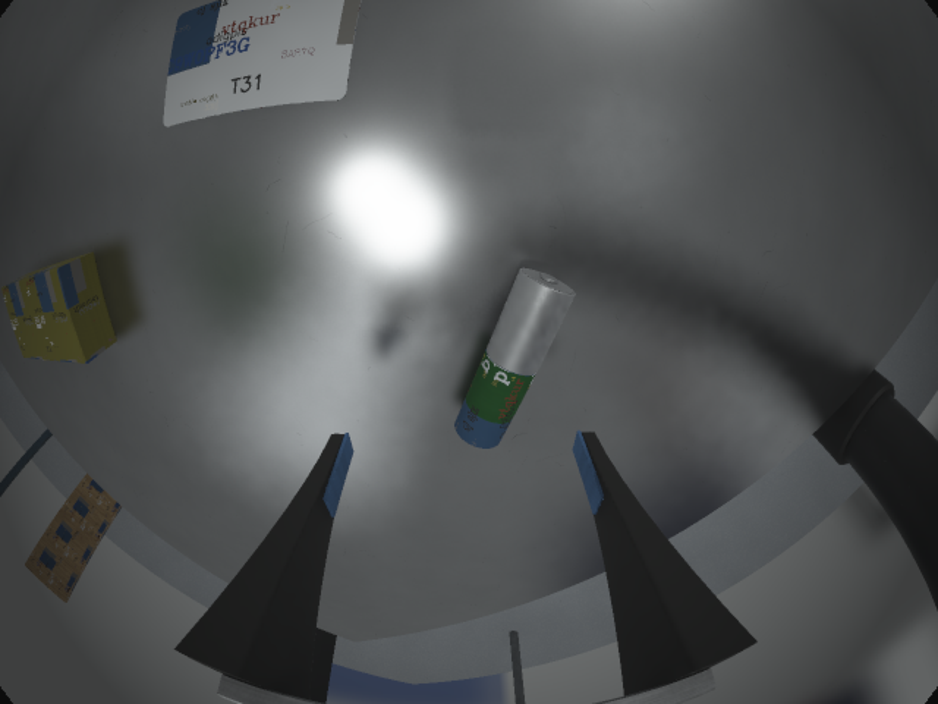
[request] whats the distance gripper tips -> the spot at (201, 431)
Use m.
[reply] 0.160 m
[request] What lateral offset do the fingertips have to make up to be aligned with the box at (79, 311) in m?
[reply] left 0.197 m
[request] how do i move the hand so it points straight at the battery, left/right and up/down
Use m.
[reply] right 0.018 m / up 0.025 m
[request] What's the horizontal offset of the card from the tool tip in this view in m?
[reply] left 0.074 m
